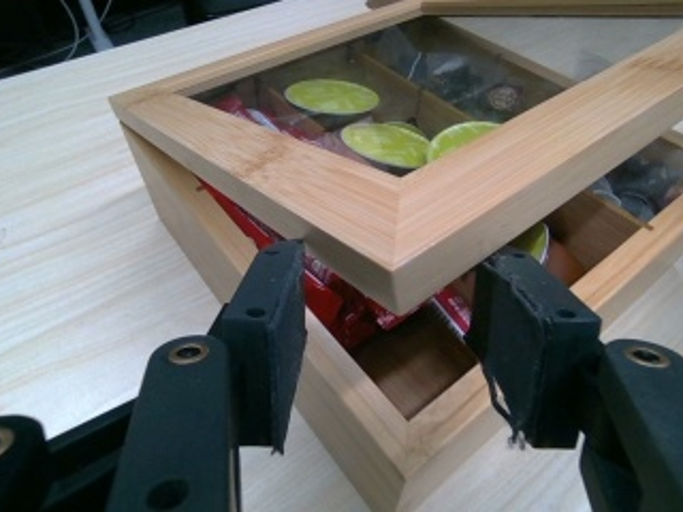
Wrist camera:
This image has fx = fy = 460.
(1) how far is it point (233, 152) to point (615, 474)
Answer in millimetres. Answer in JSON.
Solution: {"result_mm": 150}
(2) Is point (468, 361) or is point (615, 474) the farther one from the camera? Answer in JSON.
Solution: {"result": "point (468, 361)"}
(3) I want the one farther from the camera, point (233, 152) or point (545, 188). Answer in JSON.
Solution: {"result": "point (233, 152)"}
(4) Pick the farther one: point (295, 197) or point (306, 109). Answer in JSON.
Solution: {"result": "point (306, 109)"}
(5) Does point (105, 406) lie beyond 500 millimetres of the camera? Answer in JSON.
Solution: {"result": false}
